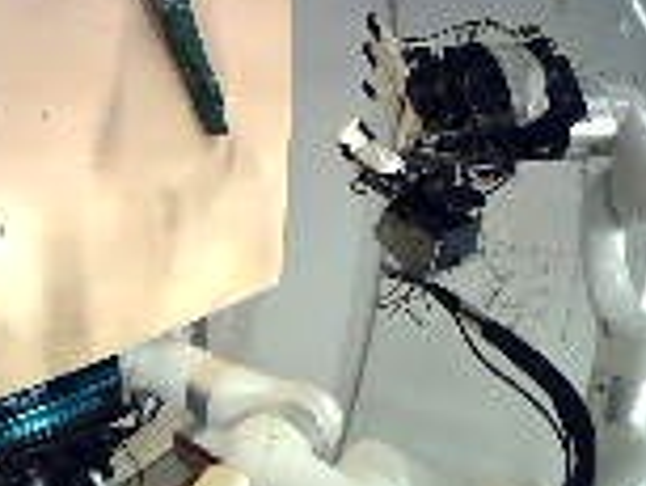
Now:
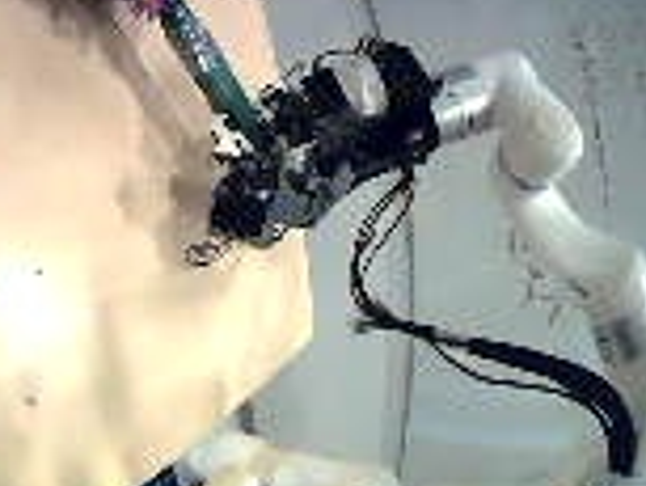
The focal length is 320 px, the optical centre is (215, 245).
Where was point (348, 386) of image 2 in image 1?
[303, 358]
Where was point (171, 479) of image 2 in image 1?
[115, 379]
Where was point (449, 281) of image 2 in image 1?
hidden
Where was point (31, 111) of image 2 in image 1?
out of view
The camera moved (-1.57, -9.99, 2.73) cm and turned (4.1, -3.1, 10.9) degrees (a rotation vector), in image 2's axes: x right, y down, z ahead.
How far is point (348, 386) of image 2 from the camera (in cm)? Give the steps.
Same point in image 1: (303, 358)
Lens distortion: too large to triangulate
Depth ≈ 116.5 cm
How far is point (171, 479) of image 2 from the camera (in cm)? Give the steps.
Same point in image 1: (115, 379)
Lens distortion: too large to triangulate
Depth ≈ 42.6 cm
